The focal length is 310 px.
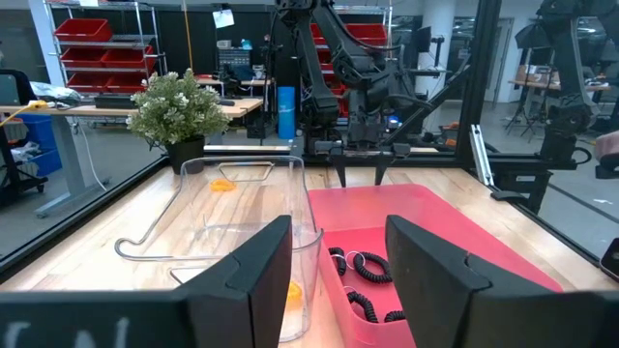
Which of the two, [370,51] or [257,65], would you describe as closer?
[370,51]

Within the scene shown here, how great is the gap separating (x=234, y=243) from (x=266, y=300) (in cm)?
39.6

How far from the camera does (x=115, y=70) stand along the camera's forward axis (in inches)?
142.63

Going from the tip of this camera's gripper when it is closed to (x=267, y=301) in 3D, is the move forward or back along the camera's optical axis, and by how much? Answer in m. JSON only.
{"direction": "back", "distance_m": 0.039}

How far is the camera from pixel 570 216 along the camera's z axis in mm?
2012

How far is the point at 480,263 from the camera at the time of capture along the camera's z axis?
0.230 feet

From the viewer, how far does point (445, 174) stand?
0.73 meters

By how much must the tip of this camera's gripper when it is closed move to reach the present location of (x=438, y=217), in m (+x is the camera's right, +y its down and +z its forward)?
(0.169, 0.038, 0.332)

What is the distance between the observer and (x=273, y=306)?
0.08 m

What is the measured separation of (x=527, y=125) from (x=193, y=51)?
389.4cm

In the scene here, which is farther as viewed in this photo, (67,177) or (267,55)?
(267,55)

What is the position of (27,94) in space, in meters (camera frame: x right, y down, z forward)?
(-1.709, -0.497, 1.860)

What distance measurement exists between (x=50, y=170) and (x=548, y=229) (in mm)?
3351

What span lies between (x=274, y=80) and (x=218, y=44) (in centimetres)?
82.0

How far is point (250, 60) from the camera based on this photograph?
3820 mm

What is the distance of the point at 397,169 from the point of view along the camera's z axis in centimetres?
75.4

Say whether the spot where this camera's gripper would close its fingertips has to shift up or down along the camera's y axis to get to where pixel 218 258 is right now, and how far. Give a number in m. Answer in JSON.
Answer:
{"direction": "down", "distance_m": 0.087}

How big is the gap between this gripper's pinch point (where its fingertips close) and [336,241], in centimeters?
35.2

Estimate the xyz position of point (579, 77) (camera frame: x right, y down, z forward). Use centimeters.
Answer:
(51.1, -18.9, 59.1)

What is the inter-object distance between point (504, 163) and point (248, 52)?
3.55 metres

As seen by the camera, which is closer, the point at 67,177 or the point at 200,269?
the point at 200,269

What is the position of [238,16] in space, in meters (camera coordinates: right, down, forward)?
(-0.876, -1.902, 3.696)

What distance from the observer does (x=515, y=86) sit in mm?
3749

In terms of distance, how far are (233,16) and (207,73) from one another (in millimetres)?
739

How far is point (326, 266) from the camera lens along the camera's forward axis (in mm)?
329

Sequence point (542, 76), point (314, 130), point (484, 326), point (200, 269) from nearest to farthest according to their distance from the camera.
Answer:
1. point (484, 326)
2. point (200, 269)
3. point (314, 130)
4. point (542, 76)

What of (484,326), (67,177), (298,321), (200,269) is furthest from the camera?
(67,177)
